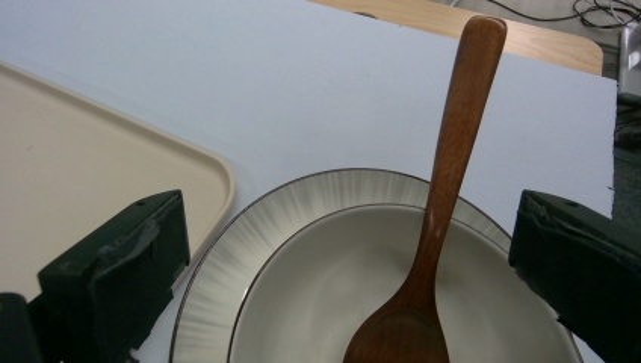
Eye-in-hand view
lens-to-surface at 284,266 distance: 13.1 cm.
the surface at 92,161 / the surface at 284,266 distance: 19.6 cm.
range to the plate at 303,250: 13.5 cm.
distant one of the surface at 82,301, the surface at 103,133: The surface at 103,133.
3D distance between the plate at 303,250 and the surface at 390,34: 27.2 cm.
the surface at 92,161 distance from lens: 24.2 cm.
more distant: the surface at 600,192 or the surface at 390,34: The surface at 390,34.
